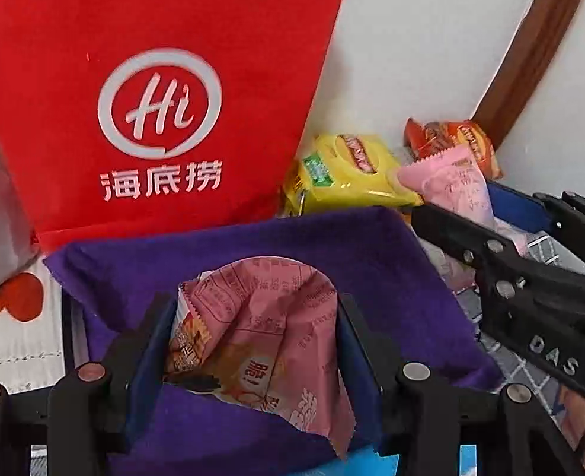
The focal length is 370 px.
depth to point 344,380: 10 cm
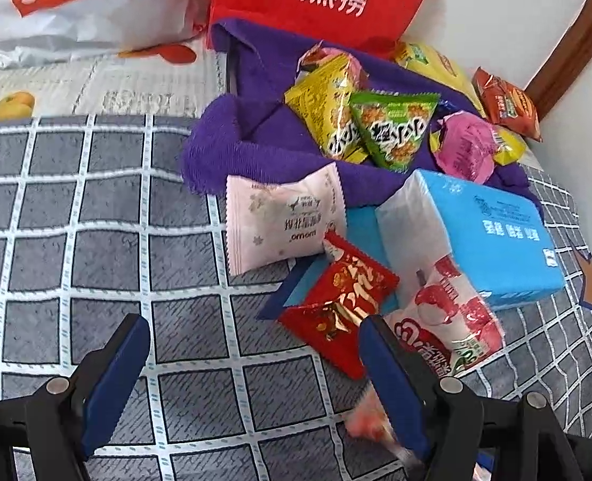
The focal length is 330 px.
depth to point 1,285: 12 cm
